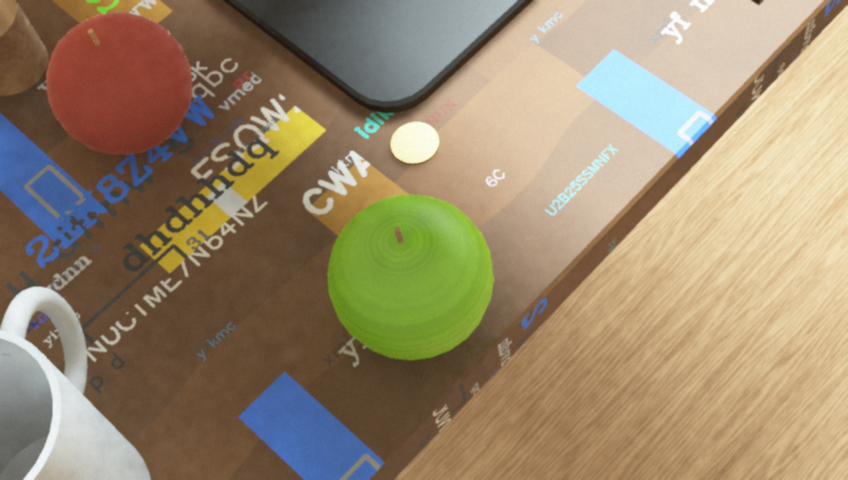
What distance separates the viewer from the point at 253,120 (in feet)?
2.13

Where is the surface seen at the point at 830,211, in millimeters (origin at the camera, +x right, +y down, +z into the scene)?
(526, -37, 1618)

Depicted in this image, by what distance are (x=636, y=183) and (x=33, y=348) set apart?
0.29 m

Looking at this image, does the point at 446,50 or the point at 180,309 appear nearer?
the point at 180,309

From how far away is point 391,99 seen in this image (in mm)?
634

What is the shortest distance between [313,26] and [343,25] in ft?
0.05

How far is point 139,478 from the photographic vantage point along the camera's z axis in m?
0.54

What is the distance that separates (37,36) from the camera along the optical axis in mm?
676

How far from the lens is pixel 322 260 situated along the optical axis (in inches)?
23.85

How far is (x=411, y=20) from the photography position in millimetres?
656

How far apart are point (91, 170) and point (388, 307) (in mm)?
209

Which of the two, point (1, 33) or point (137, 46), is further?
point (1, 33)

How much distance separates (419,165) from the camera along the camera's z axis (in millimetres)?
625

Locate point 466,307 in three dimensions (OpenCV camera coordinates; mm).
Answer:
(18, 29, 533)

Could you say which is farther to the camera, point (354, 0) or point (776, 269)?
point (776, 269)

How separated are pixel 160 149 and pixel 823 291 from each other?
3.687ft

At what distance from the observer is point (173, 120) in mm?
620
